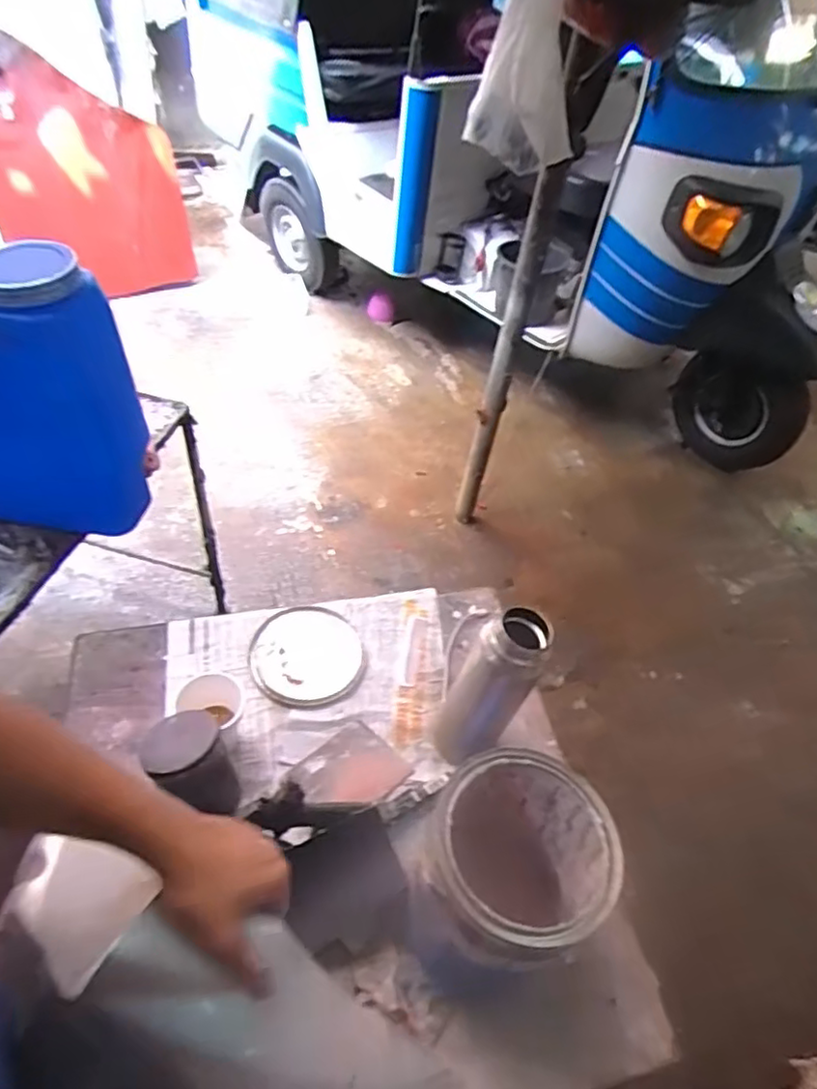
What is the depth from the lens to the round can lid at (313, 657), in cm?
89.6
